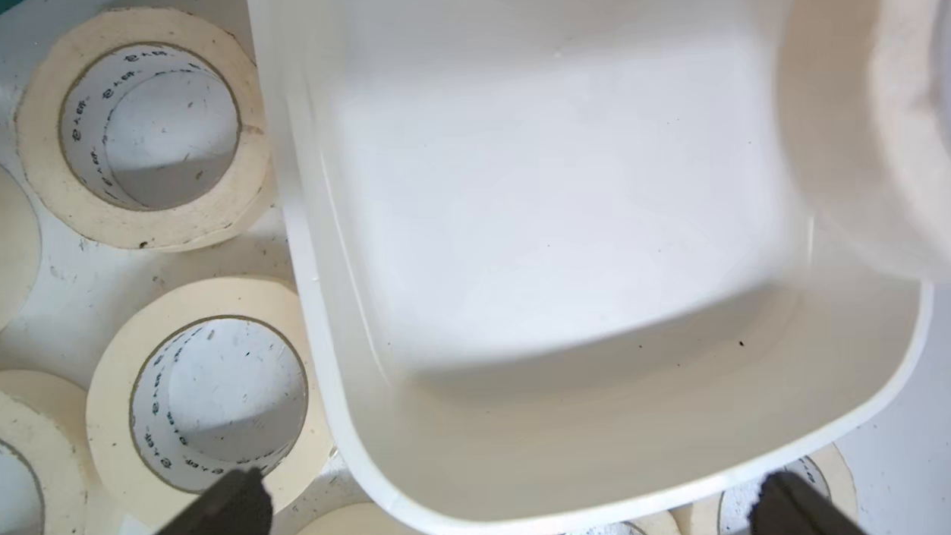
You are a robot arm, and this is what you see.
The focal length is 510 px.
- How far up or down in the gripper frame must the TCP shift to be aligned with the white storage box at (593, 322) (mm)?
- For the arm to point straight at the white storage box at (593, 322), its up/down shift in the tool frame is 119 mm down.
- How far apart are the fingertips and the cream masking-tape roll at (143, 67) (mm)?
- roughly 294 mm
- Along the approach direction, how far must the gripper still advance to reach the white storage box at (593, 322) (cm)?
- Close to 19.7 cm.
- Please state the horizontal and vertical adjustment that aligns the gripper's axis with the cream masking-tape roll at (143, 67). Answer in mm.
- Move 199 mm to the left and 28 mm up.
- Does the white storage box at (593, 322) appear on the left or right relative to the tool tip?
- Right, judging by the image.
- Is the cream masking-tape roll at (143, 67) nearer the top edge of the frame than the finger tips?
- Yes.
